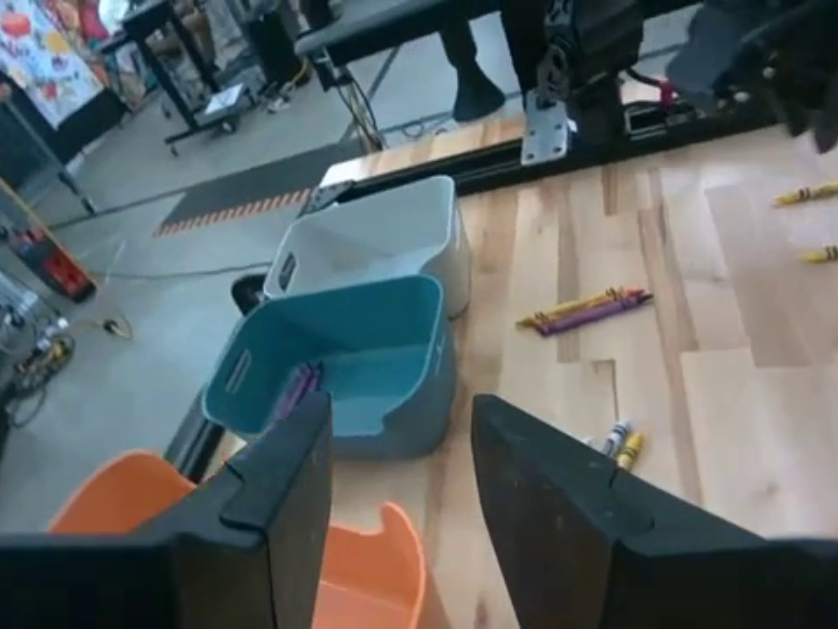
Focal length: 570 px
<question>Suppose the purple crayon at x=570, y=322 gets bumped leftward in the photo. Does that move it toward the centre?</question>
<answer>Yes.</answer>
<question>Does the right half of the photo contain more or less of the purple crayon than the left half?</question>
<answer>More.</answer>
